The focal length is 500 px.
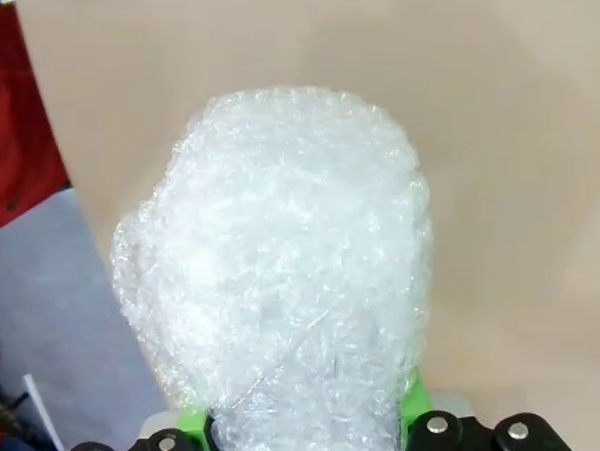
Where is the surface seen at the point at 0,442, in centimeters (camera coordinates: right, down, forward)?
(-181.8, 131.0, 247.8)

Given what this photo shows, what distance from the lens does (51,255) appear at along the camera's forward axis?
1.891 metres

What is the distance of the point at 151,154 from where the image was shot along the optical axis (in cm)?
50.4

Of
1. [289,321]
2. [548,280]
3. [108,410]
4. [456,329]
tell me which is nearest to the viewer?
[289,321]

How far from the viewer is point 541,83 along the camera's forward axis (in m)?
0.376

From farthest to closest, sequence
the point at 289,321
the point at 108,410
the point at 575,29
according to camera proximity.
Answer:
the point at 108,410, the point at 575,29, the point at 289,321

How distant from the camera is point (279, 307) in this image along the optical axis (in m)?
0.105

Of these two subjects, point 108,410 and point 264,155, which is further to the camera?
point 108,410

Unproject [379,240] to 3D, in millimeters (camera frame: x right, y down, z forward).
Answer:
(17, 3, 106)

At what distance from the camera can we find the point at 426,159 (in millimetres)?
429

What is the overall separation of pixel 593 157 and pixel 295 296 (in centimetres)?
38.7

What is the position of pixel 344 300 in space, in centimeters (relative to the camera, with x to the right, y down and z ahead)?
(1.0, 1.6, 10.5)

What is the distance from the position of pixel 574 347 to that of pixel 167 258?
47.4cm

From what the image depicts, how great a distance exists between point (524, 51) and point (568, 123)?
0.072 m

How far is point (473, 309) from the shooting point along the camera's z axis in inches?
18.47

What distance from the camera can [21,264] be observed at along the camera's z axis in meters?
1.976

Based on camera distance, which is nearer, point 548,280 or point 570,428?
point 548,280

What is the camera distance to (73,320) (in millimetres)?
2024

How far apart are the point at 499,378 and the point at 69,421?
2571 mm

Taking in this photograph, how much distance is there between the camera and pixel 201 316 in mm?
110

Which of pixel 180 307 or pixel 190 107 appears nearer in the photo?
pixel 180 307

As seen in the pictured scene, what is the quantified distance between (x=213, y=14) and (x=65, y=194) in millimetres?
1529

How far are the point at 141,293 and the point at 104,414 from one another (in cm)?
251.4
